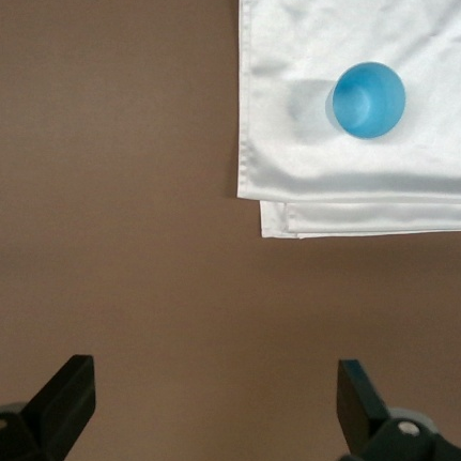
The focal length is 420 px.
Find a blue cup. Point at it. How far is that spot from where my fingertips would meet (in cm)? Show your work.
Where the fingertips would meet: pixel (216, 378), depth ~ 16.4 cm
Blue cup: pixel (373, 109), depth ~ 43.7 cm
Ahead = object depth - fingertip depth = 43.7 - 16.4 = 27.3 cm
Right of the fingertips ~ 14.9 cm
Down from the fingertips ~ -18.1 cm
Distance = sqrt(ahead**2 + right**2 + down**2) = sqrt(27.3**2 + 14.9**2 + (-18.1)**2) = 36.0 cm
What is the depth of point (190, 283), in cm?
53.8
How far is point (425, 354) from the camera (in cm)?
55.9
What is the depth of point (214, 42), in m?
0.485
